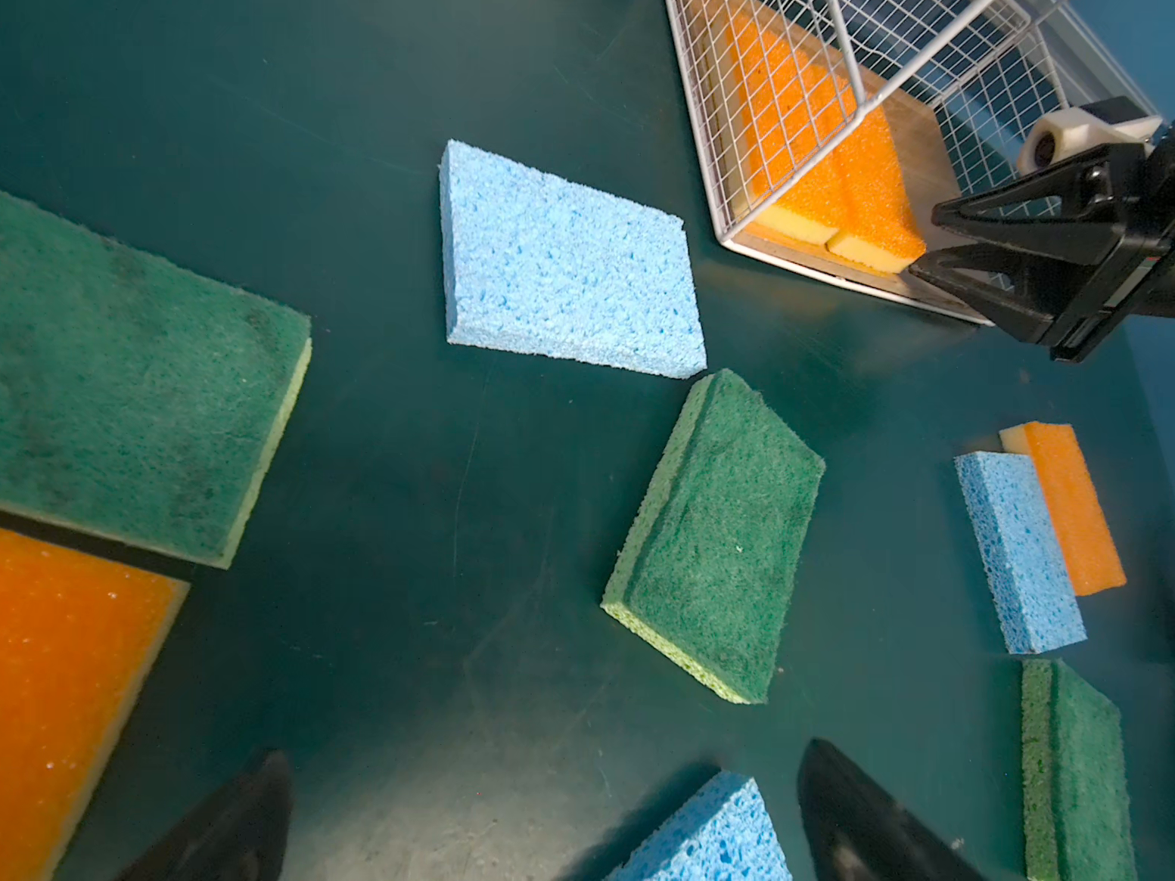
| max dimension of the green sponge @ (701, 583) | 10.9 cm |
| the green sponge @ (701, 583) camera depth | 18.9 cm |
| the light blue sponge @ (716, 838) distance to camera | 17.3 cm |
| the green sponge @ (701, 583) measured width | 7.0 cm |
